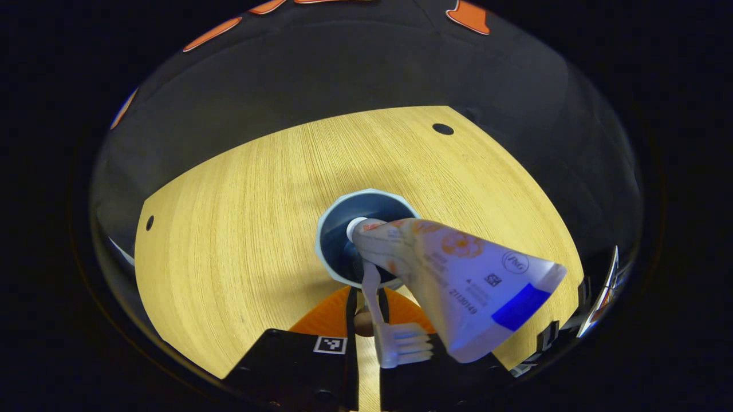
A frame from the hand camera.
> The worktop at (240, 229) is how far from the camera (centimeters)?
30.7 centimeters
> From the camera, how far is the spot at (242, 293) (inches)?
9.7 inches
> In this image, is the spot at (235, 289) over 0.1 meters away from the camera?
Yep
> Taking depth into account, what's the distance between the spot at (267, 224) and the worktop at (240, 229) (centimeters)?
6.7 centimeters
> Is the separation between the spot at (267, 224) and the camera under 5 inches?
Nope
